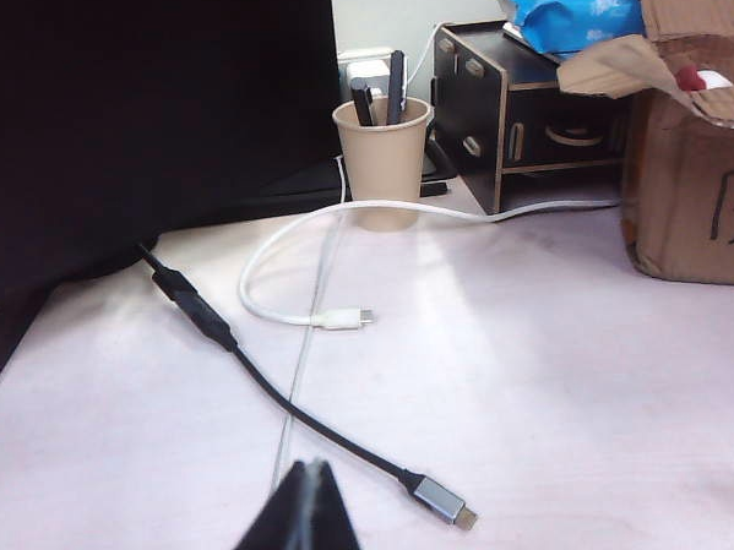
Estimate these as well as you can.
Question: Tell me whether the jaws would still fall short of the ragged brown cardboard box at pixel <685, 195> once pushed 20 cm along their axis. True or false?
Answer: True

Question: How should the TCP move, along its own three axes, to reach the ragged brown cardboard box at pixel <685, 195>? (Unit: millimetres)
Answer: 199 right; 52 down; 253 forward

